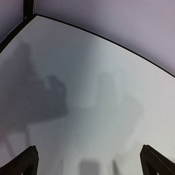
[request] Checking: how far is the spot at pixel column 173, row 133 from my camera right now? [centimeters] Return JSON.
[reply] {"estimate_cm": 32.5}
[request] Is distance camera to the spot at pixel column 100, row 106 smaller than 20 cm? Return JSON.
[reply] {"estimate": false}
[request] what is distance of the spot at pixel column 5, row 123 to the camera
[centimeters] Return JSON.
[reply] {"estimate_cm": 20.2}
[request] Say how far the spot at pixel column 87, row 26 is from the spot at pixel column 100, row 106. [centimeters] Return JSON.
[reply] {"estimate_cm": 31.3}
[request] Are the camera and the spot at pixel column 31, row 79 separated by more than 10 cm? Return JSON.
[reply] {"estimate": true}
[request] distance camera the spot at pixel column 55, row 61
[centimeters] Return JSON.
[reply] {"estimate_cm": 31.1}
